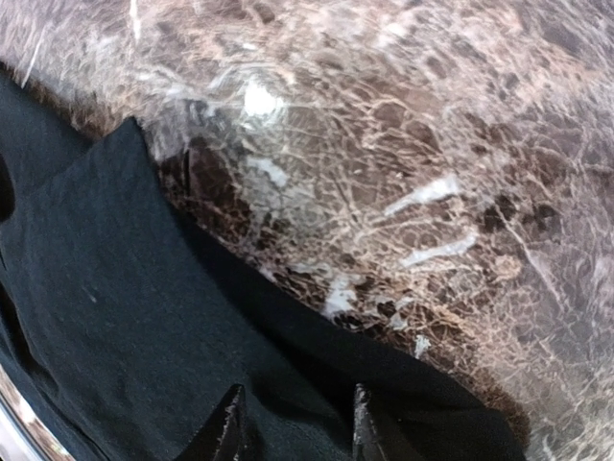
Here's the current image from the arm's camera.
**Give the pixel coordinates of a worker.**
No worker in view, so I can't say.

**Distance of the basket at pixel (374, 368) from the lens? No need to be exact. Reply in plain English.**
I can't see the basket here.

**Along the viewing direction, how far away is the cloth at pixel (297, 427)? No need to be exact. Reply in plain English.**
Approximately 0.10 metres.

